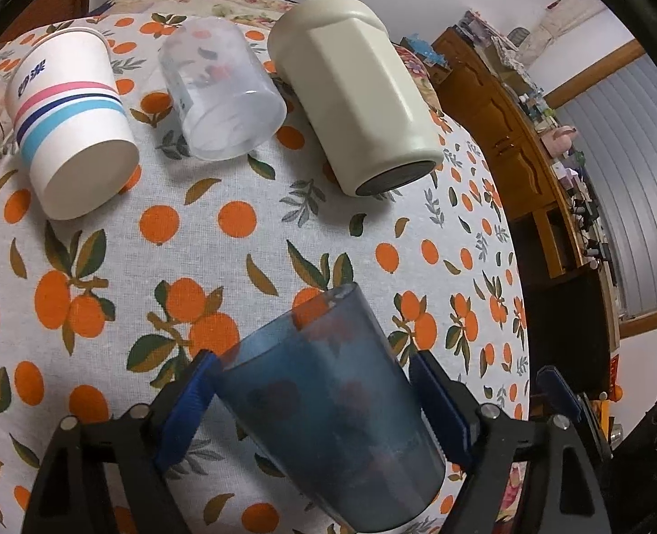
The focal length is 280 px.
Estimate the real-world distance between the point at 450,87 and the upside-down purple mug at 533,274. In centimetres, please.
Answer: I can't see the upside-down purple mug here.
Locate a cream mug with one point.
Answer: 354,96
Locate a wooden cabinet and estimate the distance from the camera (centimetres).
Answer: 522,128, 104.0 cm
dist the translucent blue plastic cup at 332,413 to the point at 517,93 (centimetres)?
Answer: ~195.3 cm
